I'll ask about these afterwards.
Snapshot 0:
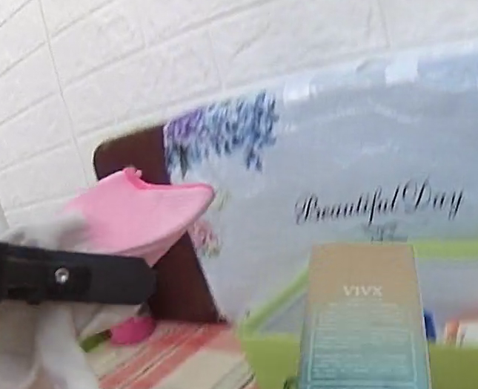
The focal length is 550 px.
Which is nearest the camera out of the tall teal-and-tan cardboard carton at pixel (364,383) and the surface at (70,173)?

The tall teal-and-tan cardboard carton at pixel (364,383)

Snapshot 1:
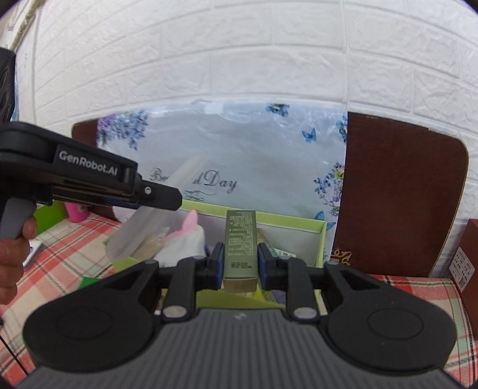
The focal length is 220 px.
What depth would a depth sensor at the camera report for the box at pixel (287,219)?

31.8 cm

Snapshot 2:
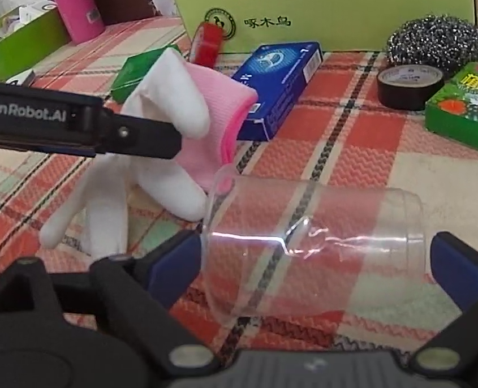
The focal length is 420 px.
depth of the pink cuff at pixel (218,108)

21.8 cm

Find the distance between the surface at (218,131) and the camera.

22.2 cm

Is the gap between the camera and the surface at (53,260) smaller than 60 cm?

Yes

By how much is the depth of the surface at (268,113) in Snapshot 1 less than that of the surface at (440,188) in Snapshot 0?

16.4 cm

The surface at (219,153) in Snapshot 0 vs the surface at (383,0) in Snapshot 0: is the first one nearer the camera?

No

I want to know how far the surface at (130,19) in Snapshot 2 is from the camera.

65.5 cm

